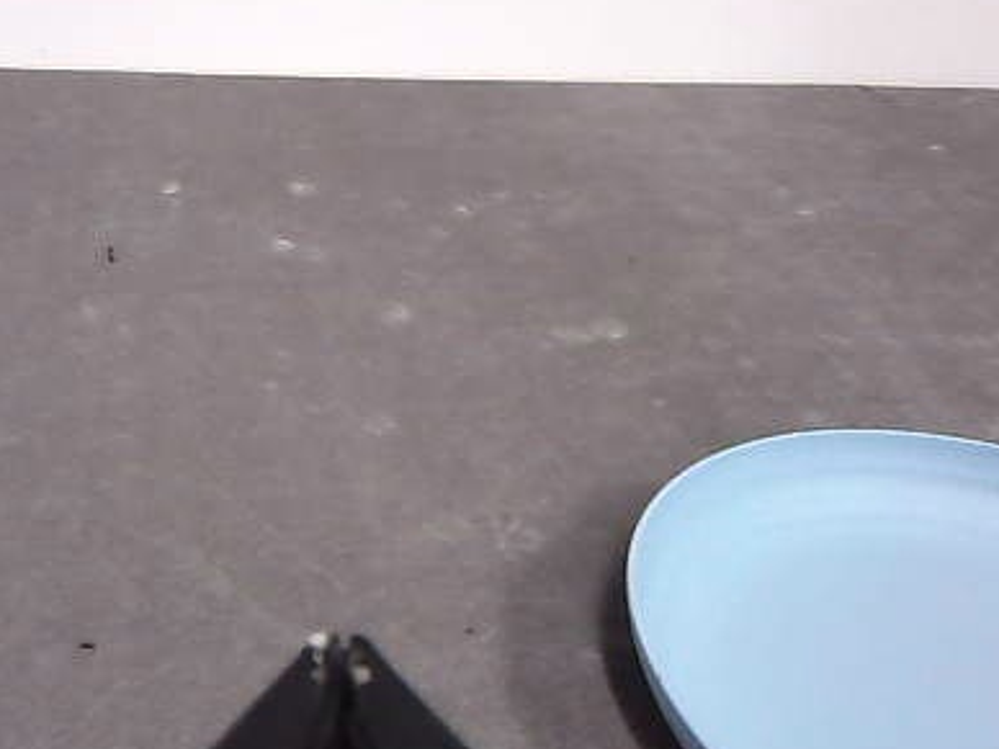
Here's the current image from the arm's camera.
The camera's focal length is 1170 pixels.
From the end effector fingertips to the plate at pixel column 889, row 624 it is 24.5 cm.
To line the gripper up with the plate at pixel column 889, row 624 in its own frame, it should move 15.1 cm right and 8.9 cm down.
